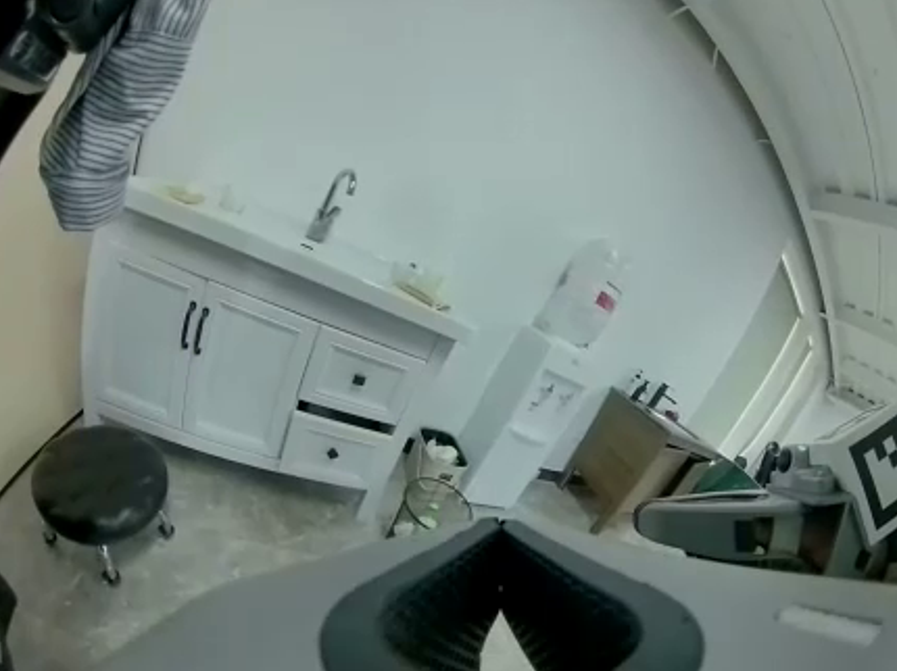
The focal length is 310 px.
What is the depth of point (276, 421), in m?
0.76
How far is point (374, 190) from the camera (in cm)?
98.4
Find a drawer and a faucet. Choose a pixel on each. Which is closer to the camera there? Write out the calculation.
Drawer: at (355, 376), depth ≈ 78.4 cm
Faucet: at (326, 213), depth ≈ 88.5 cm
Comparison: 78.4 < 88.5
Answer: drawer
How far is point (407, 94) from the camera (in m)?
0.87
